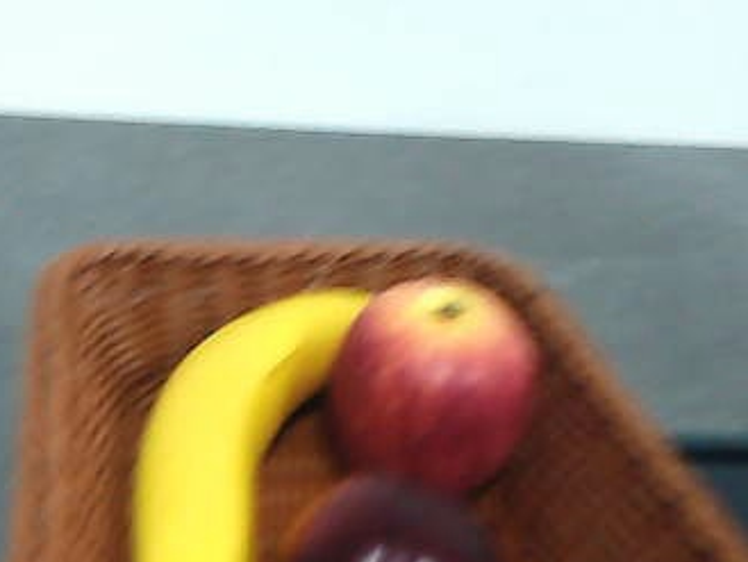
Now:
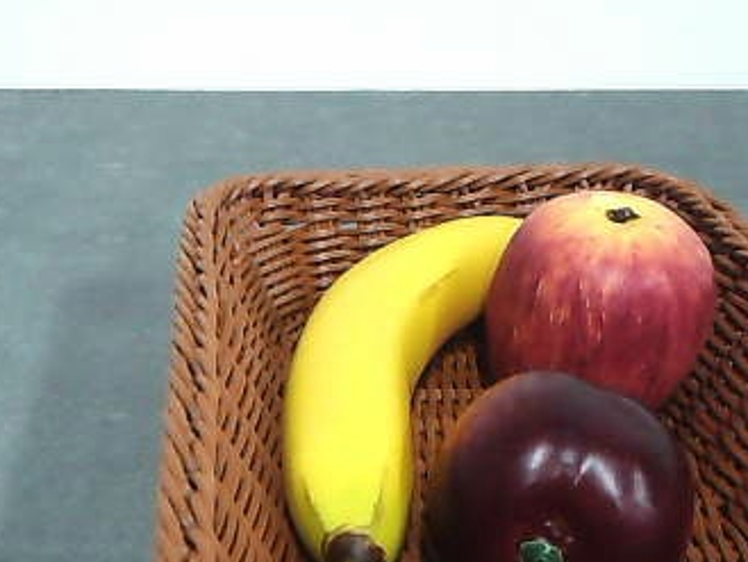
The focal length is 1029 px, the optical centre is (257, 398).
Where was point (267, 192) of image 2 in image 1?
[119, 261]
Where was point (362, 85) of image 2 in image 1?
[219, 119]
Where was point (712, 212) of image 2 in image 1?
[536, 295]
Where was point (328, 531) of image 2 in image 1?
out of view
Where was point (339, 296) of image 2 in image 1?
[190, 375]
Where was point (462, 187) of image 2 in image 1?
[309, 262]
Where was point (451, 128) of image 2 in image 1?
[303, 170]
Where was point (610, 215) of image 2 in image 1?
[441, 310]
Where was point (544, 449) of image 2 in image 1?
[374, 556]
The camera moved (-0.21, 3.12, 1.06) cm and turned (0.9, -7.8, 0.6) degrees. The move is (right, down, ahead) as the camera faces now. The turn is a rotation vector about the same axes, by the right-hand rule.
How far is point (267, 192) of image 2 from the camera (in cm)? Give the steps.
In image 1: (119, 261)
Lens distortion: small
Without the rotation = (119, 261) rotated by (-0.9, 7.8, -0.6) degrees = (259, 279)
Disparity in y = 279 − 192 = 87 px
Pixels from centre = 279 − 398 = -119 px
Depth = (focal length × move down − pixels from centre × move ahead) / disparity = (1029 × 3.12 − (-119) × 1.06) / 87 = (3210.48 − (-126.14)) / 87 = 3336.62 / 87 = 38.4 cm
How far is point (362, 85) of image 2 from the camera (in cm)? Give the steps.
In image 1: (219, 119)
Lens distortion: small
Without the rotation = (219, 119) rotated by (-0.9, 7.8, -0.6) degrees = (356, 135)
Disparity in y = 135 − 85 = 50 px
Pixels from centre = 135 − 398 = -263 px
Depth = (focal length × move down − pixels from centre × move ahead) / disparity = (1029 × 3.12 − (-263) × 1.06) / 50 = (3210.48 − (-278.78)) / 50 = 3489.26 / 50 = 69.8 cm
